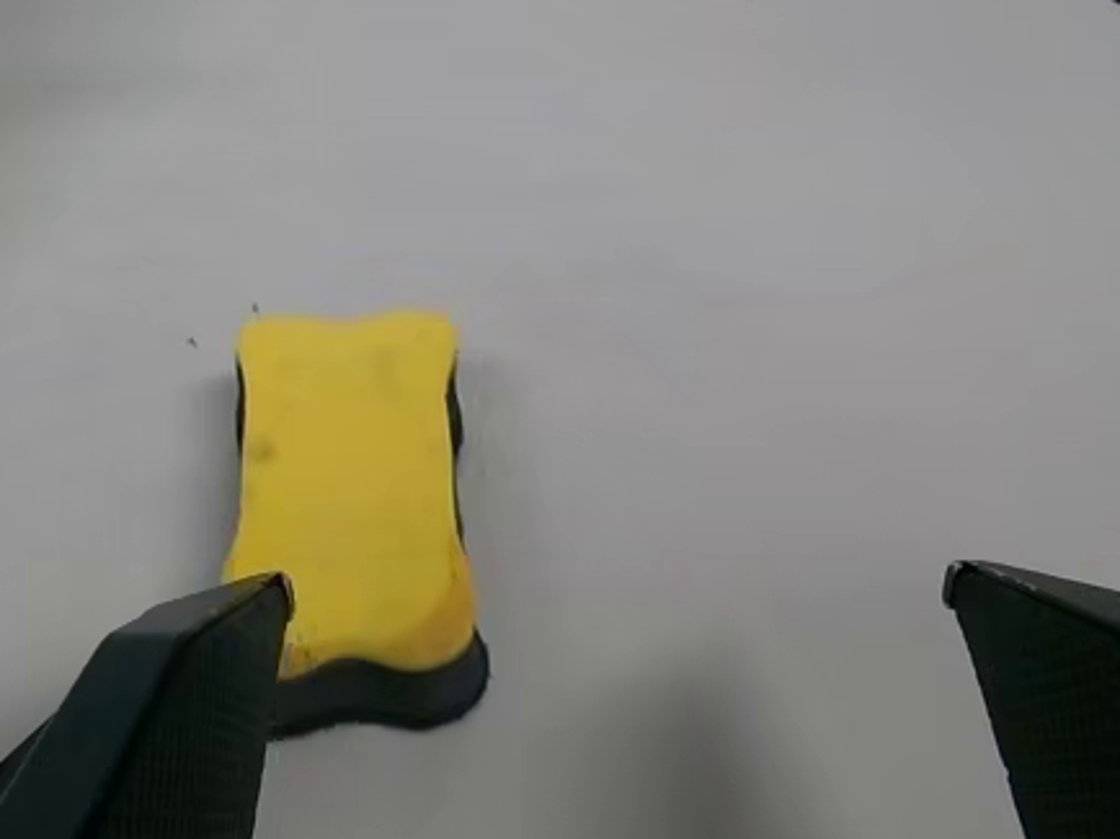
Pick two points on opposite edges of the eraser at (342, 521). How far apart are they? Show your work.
Physical span ~ 2.9 cm
Opposite edges: (236, 532), (457, 511)
Apparent span = sqrt((457 - 236)**2 + (532 - 511)**2) = 222 px
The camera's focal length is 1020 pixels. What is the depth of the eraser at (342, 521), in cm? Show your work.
Distance = focal length * physical span / apparent span = 1020 * 2.9 / 222 = 13.3 cm
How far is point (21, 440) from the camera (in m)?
0.163
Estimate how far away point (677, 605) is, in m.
0.149
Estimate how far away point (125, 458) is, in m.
0.164
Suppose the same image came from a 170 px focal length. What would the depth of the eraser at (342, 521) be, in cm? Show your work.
Distance = focal length * physical span / apparent span = 170 * 2.9 / 222 = 2.2 cm
